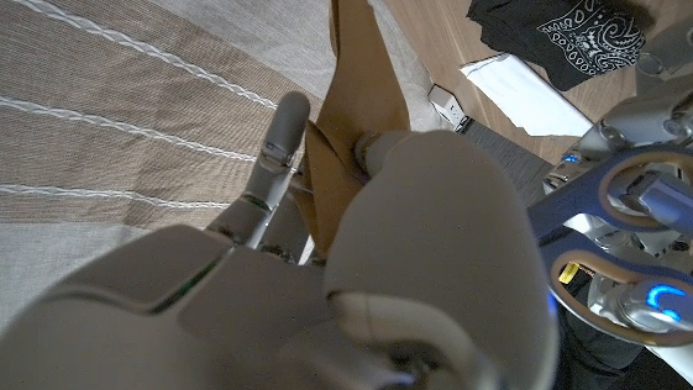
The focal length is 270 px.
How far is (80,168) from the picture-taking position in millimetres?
386

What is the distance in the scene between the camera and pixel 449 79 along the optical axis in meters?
0.720

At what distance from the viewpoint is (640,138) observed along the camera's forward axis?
0.131 metres

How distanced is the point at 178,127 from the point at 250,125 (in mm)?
107

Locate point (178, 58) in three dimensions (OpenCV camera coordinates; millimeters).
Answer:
(-226, -170, 386)

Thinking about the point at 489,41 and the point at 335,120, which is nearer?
the point at 335,120

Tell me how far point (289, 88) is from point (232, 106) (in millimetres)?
103

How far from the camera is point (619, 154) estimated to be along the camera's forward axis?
0.458 feet

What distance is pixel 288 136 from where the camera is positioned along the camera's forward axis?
127 millimetres

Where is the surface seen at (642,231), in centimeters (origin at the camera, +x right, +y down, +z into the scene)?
(15.4, 1.8, 13.5)

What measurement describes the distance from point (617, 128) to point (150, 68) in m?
0.480

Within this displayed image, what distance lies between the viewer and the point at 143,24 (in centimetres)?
35.2

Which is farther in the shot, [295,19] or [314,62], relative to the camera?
[314,62]

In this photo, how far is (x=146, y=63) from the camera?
370 millimetres

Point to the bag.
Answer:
(357, 85)

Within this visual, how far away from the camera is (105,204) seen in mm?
422

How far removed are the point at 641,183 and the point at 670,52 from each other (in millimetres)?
65

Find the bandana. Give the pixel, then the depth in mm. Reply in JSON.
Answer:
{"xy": [567, 24], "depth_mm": 252}

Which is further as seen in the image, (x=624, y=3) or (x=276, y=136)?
(x=624, y=3)
